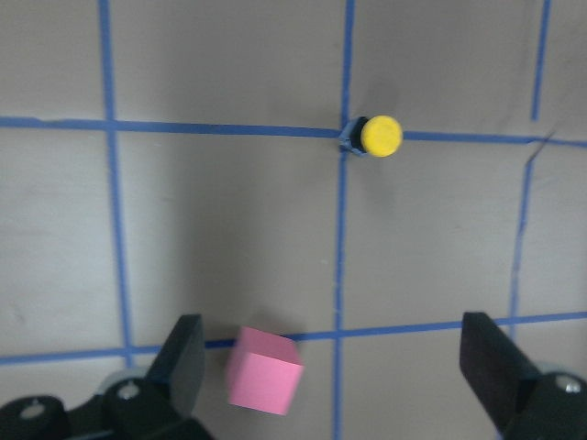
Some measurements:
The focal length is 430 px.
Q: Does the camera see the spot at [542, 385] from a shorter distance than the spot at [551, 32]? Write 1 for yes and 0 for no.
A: 1
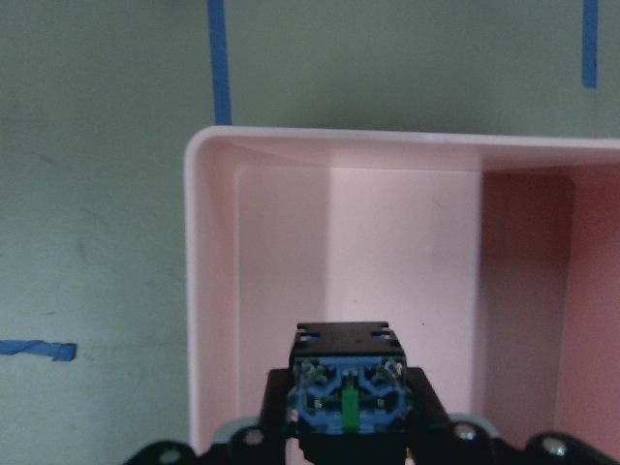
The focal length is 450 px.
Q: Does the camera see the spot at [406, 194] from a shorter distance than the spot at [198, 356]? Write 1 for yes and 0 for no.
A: 0
